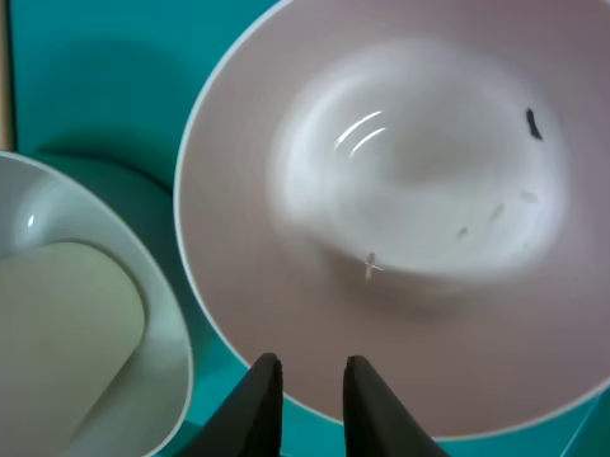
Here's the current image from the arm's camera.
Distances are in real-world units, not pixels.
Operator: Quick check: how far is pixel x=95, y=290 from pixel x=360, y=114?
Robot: 11.8 centimetres
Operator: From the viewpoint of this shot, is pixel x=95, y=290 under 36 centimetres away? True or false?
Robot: true
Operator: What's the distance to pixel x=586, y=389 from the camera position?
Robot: 10.1 centimetres
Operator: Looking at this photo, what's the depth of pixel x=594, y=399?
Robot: 15.2 centimetres
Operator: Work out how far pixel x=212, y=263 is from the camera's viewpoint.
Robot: 12.2 centimetres
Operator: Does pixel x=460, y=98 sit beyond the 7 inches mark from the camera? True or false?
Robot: false
